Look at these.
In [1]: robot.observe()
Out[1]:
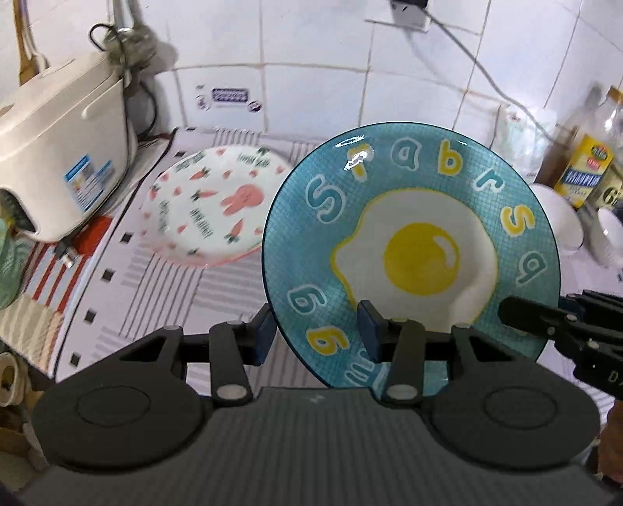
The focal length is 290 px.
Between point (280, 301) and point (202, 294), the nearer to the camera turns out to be point (280, 301).
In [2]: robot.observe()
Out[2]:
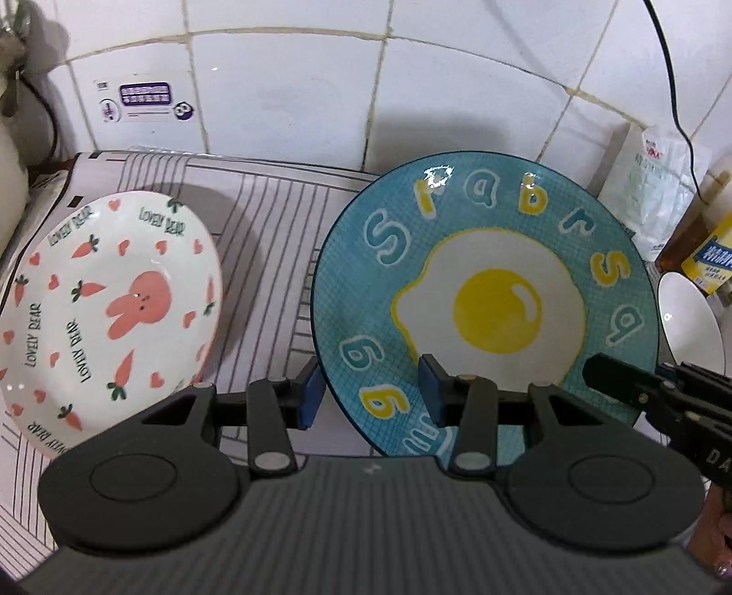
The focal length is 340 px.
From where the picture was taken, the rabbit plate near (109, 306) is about 18.9 centimeters away.
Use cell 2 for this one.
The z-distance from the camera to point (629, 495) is 4.0 centimeters.
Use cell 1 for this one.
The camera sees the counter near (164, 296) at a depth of 29.1 centimeters.
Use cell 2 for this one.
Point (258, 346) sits 21.6 centimeters from the camera.
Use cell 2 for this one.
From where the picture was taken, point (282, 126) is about 24.3 centimeters away.
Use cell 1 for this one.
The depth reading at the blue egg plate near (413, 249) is 18.4 centimeters.
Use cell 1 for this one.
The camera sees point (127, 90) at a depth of 32.5 centimeters.
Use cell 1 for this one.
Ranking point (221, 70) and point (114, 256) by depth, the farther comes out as point (221, 70).
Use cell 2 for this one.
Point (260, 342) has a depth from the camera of 21.8 centimeters.
